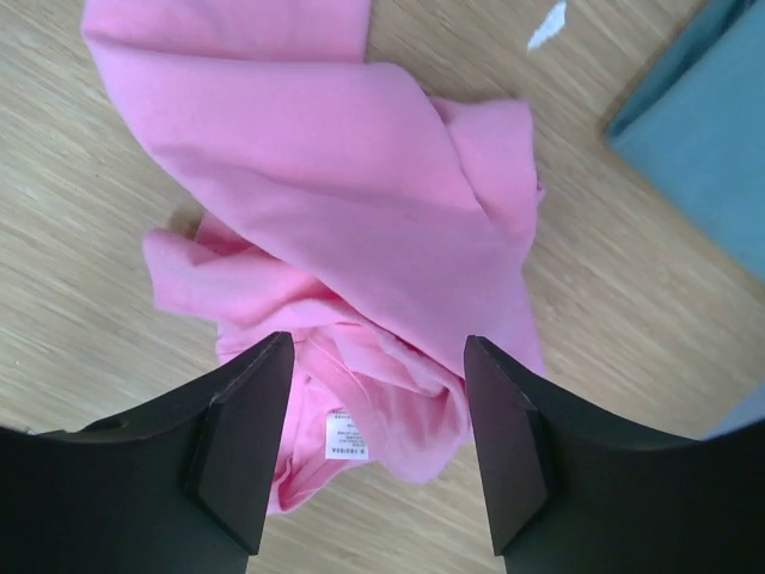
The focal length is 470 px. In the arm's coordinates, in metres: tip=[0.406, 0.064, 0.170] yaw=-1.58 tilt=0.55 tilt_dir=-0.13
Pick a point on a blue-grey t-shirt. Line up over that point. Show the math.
Blue-grey t-shirt: pixel (705, 133)
Spot straight below the gripper: (364, 255)
Error right in the picture ≈ 0.188 m
Error up in the picture ≈ 0.064 m
Picture right, in the arm's axes = (cos(yaw), sin(yaw)) = (cos(-1.58), sin(-1.58)) = (-0.009, -1.000)
Picture up, in the arm's axes = (-sin(yaw), cos(yaw)) = (1.000, -0.009)
Move = error right · picture right + error up · picture up = 0.188 · (-0.009, -1.000) + 0.064 · (1.000, -0.009) = (0.062, -0.189) m
Goal = tip + move = (0.406, 0.064) + (0.062, -0.189) = (0.468, -0.125) m
Distance to move = √(0.062² + (-0.189)²) = 0.199 m
Already lined up (within 0.02 m)? 0.199 ≥ 0.02, so no
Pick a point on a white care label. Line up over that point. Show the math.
White care label: pixel (344, 437)
Spot straight below the gripper: (364, 255)
Error right in the picture ≈ -0.014 m
Error up in the picture ≈ -0.141 m
Picture right, in the arm's axes = (cos(yaw), sin(yaw)) = (cos(-1.58), sin(-1.58)) = (-0.009, -1.000)
Picture up, in the arm's axes = (-sin(yaw), cos(yaw)) = (1.000, -0.009)
Move = error right · picture right + error up · picture up = -0.014 · (-0.009, -1.000) + (-0.141) · (1.000, -0.009) = (-0.141, 0.015) m
Goal = tip + move = (0.406, 0.064) + (-0.141, 0.015) = (0.265, 0.079) m
Distance to move = √((-0.141)² + 0.015²) = 0.142 m
Already lined up (within 0.02 m)? 0.142 ≥ 0.02, so no
